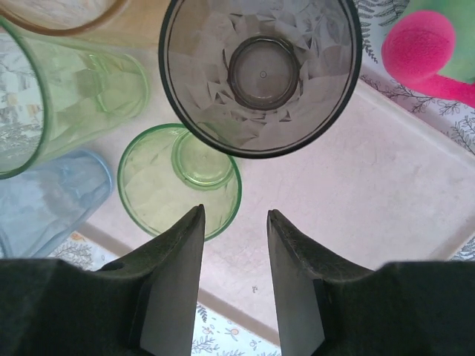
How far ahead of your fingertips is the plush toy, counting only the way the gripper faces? about 0.083 m
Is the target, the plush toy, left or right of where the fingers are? right
